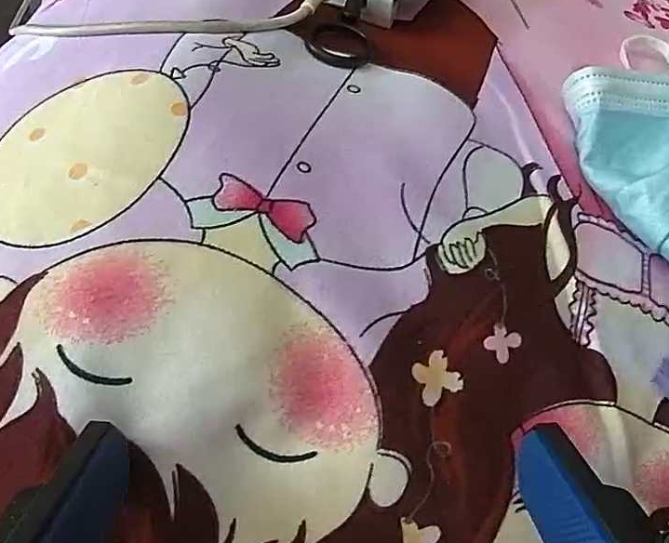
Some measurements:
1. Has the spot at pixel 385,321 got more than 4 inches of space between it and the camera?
Yep.
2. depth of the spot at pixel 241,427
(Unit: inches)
About 5.0 inches.
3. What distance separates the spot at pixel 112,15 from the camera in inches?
Estimated at 7.2 inches.
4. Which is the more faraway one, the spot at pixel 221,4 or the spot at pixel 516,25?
Probably the spot at pixel 516,25.
